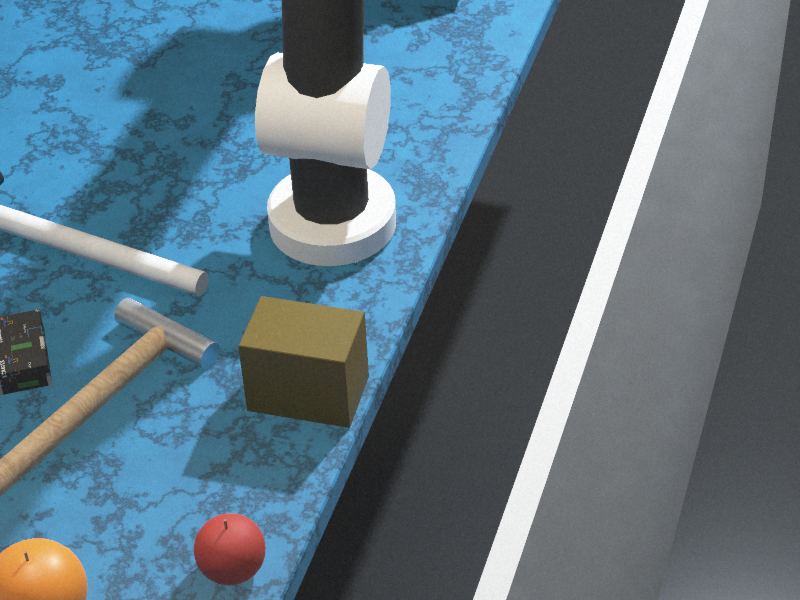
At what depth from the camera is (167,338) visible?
1.640 meters

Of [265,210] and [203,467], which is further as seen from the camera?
[265,210]

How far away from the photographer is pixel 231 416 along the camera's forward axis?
5.226 ft

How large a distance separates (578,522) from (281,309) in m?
0.355

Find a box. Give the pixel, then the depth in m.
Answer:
(304, 361), 1.531 m

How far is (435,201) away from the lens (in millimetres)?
1806

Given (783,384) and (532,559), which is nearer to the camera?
(532,559)

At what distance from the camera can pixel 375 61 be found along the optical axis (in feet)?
6.531

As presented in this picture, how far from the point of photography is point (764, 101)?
2576 millimetres

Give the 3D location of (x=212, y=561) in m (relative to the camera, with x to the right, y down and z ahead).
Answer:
(-0.153, 0.213, 1.419)

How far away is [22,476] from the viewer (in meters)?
1.537

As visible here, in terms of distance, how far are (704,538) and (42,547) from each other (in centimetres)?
130.2

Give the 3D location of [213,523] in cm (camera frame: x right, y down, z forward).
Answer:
(-15.4, 18.4, 143.3)

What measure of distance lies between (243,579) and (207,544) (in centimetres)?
4.3

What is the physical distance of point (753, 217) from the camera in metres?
2.856

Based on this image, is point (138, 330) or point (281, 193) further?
point (281, 193)

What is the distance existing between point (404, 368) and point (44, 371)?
1.172 m

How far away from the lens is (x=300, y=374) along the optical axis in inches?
60.77
